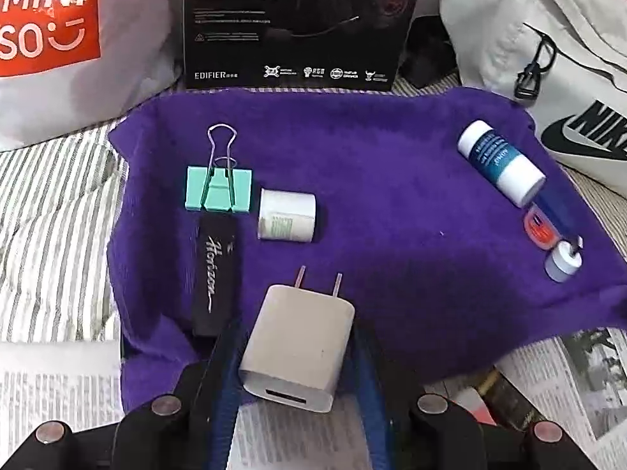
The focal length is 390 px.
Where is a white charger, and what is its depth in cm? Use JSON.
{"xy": [296, 343], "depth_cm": 10.3}
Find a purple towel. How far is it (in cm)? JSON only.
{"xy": [400, 235], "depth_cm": 25.1}
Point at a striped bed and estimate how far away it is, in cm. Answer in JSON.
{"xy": [4, 222], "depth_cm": 22.5}
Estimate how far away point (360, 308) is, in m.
0.213
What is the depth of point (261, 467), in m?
0.157
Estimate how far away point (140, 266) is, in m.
0.183
